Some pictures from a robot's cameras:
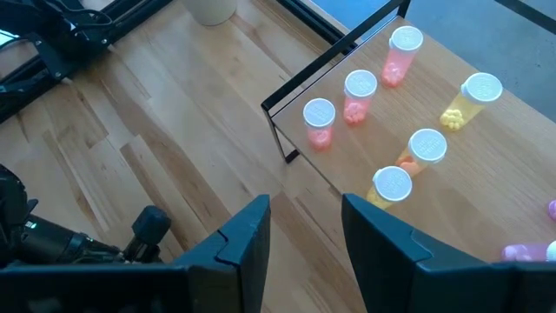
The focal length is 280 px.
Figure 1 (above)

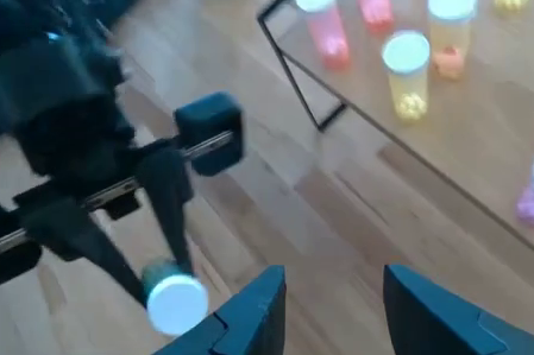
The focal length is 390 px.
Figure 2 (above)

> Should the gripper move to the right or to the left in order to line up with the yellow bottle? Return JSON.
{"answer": "right"}
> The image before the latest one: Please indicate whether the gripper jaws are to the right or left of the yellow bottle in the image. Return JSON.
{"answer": "left"}
